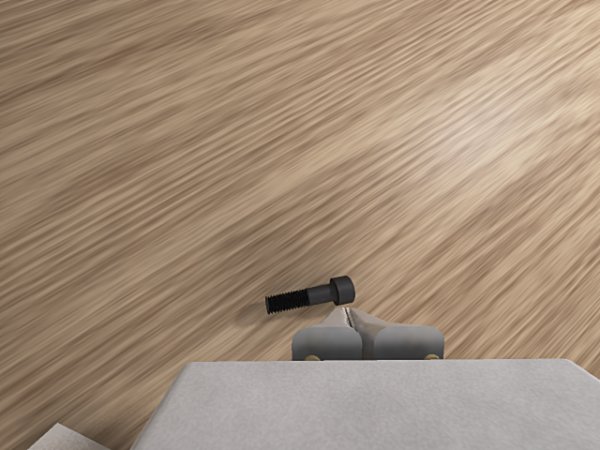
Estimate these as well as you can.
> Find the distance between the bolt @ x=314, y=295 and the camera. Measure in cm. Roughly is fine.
18 cm.
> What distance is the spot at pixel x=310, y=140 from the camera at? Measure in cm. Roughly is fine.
21 cm.
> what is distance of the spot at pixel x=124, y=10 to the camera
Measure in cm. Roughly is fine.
19 cm.
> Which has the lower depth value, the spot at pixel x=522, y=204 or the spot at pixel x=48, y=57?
The spot at pixel x=48, y=57.
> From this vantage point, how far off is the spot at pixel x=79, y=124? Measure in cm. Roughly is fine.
18 cm.
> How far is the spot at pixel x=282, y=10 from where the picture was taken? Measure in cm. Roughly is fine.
22 cm.
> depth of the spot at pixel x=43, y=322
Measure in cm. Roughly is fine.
16 cm.
